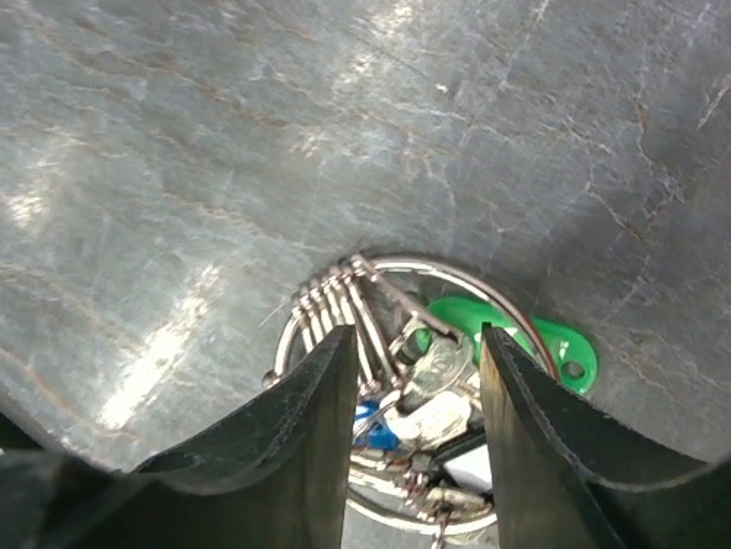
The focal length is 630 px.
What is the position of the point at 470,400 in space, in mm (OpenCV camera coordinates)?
(30, 35, 174)

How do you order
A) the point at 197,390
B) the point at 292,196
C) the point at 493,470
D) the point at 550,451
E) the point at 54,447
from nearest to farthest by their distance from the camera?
the point at 550,451 < the point at 493,470 < the point at 292,196 < the point at 197,390 < the point at 54,447

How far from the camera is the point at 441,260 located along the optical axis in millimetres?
165

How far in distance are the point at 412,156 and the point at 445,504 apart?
102 millimetres

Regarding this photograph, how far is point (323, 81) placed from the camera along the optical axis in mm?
160

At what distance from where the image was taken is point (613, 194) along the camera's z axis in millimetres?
142

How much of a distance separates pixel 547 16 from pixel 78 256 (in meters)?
0.16

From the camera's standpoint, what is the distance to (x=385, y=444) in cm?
18.9

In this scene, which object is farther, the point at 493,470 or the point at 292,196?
the point at 292,196

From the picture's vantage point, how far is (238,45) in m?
0.17

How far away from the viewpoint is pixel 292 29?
0.16m

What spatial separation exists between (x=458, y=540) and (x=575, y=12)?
15.3cm

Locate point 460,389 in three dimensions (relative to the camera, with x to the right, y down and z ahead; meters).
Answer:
(0.027, 0.032, 0.173)

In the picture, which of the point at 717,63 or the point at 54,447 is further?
the point at 54,447

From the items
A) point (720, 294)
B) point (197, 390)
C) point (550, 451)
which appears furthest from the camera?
point (197, 390)

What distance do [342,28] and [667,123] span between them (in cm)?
7.9

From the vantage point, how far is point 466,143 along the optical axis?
5.95 inches

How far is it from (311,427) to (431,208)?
8.4cm

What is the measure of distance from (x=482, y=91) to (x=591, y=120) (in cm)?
2.6

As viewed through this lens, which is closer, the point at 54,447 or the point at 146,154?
the point at 146,154

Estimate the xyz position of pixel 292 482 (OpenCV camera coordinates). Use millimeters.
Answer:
(-8, 25, 76)

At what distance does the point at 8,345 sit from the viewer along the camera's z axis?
241 millimetres

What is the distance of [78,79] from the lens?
18.8 cm
